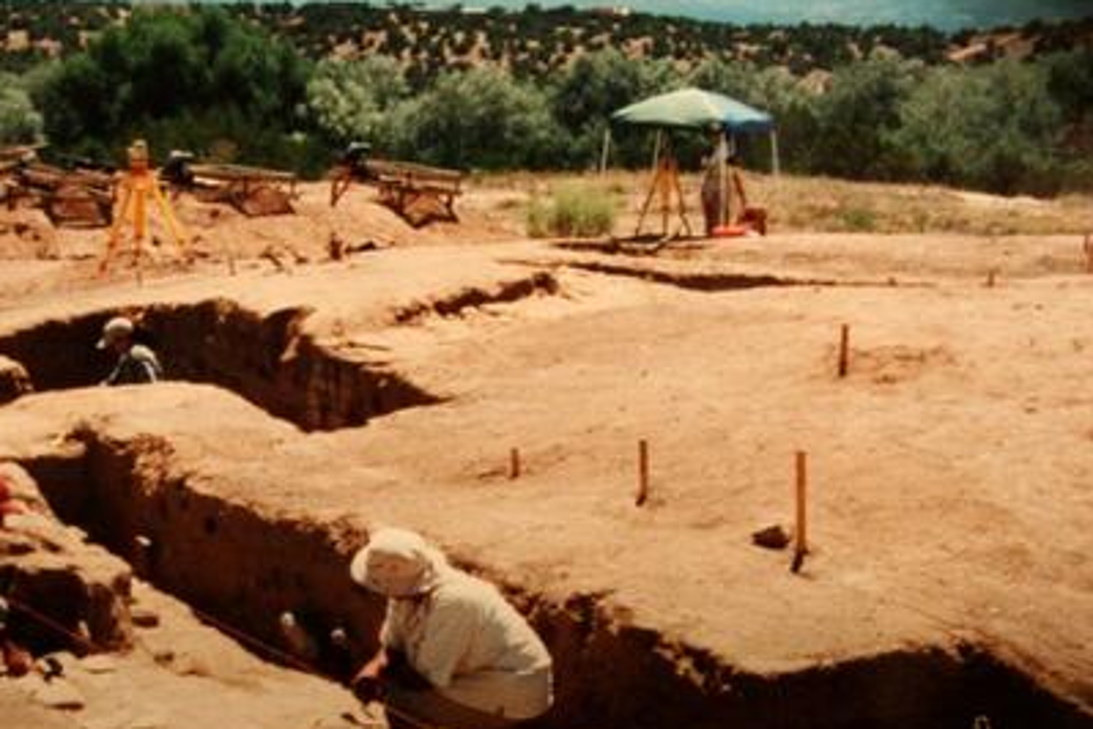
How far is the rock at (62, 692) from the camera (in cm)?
847.7
